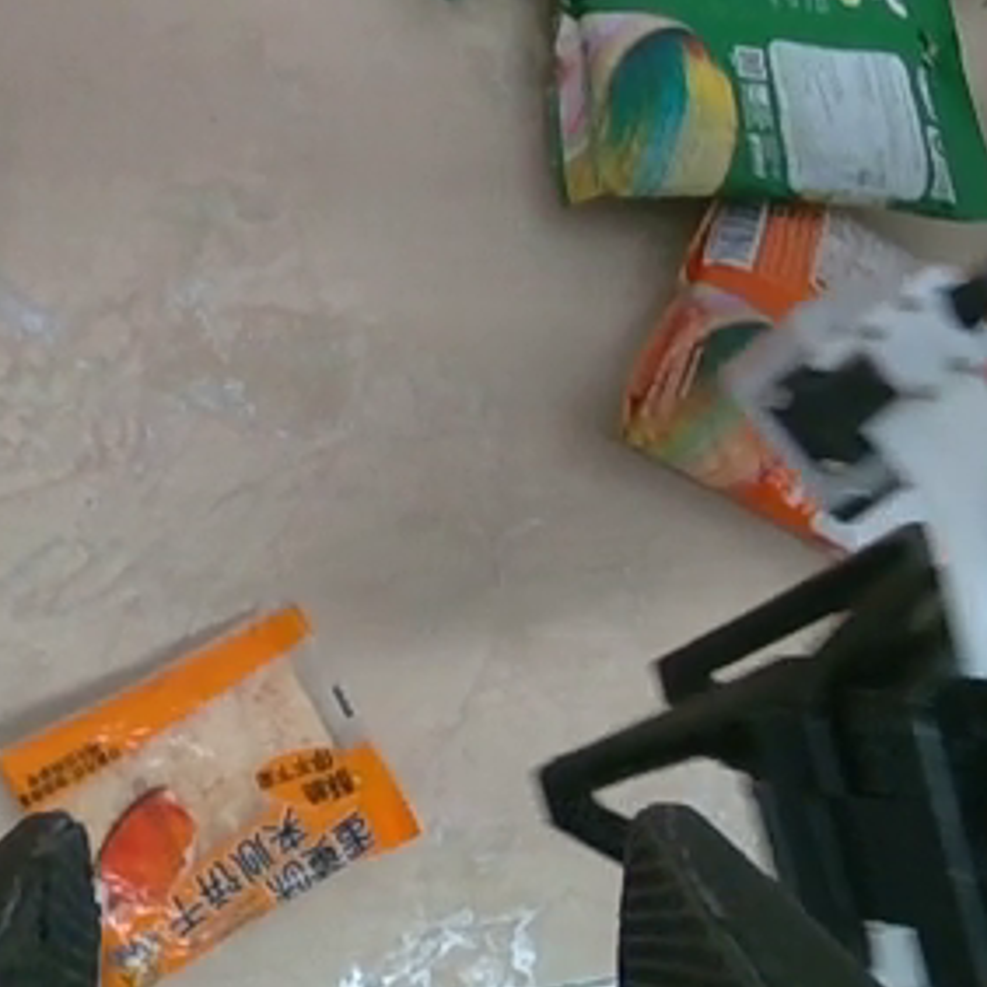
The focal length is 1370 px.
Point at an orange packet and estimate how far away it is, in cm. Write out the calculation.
Position in the image: (225, 782)
Edges: (140, 680), (263, 916)
Apparent size = √((263 − 140)² + (916 − 680)²) = 266 px
Real size ≈ 7.3 cm
Depth = focal length × real size / apparent size = 1370 × 7.3 / 266 = 37.6 cm
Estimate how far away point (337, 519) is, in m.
0.427
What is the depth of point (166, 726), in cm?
38.1
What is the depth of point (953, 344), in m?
0.240
